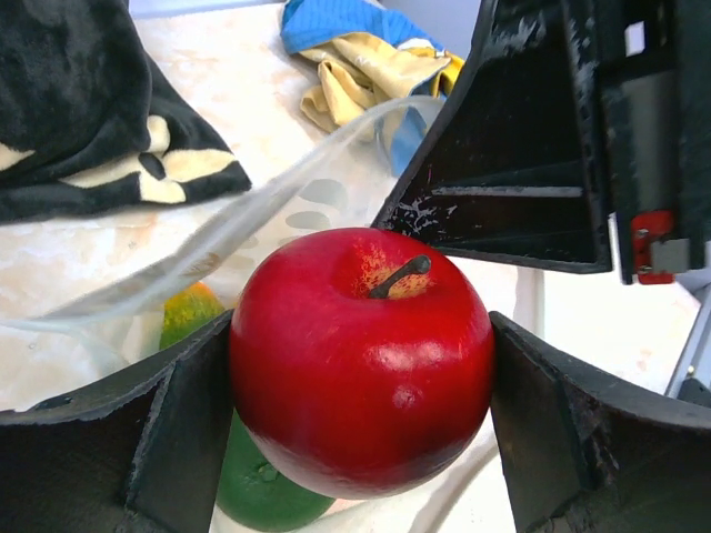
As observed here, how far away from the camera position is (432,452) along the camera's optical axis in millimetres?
102

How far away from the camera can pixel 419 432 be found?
9.9 cm

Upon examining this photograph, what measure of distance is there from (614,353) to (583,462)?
0.473 metres

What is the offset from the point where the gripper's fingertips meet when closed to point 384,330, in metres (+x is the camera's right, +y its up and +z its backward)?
(0.005, 0.004, 0.047)

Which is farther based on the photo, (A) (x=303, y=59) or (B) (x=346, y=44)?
(A) (x=303, y=59)

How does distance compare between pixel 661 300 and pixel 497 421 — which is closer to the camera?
pixel 497 421

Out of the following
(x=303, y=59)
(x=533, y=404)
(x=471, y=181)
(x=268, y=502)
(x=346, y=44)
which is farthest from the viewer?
(x=303, y=59)

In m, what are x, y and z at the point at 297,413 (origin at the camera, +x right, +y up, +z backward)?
(-0.015, -0.034, -0.099)

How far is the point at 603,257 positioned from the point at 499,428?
5.7 centimetres

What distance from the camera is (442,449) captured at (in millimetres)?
103

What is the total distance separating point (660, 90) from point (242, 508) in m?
0.197

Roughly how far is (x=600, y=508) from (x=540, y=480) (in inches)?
0.98

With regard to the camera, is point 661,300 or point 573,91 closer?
point 573,91

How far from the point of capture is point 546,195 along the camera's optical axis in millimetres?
114

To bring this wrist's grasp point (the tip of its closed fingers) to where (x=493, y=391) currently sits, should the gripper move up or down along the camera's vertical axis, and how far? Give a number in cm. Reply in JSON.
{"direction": "down", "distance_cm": 1.9}

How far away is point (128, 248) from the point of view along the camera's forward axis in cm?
34.8

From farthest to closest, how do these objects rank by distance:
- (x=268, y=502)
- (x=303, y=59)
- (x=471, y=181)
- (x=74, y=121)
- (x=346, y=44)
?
(x=303, y=59) > (x=346, y=44) > (x=74, y=121) > (x=268, y=502) > (x=471, y=181)

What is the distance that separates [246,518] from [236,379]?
0.104 meters

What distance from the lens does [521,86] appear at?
4.09 inches

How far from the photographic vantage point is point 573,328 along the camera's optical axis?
479mm

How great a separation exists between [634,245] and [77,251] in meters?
0.367

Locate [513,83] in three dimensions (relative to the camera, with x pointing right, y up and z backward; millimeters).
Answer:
(37, 45, -105)

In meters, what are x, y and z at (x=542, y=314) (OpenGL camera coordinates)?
(0.199, -0.052, -0.474)

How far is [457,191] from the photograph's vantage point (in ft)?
0.431

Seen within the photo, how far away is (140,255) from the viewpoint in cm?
34.8

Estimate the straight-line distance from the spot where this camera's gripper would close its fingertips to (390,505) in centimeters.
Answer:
23.0

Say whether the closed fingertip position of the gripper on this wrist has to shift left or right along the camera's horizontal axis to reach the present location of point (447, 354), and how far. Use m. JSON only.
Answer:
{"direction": "right", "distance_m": 0.019}
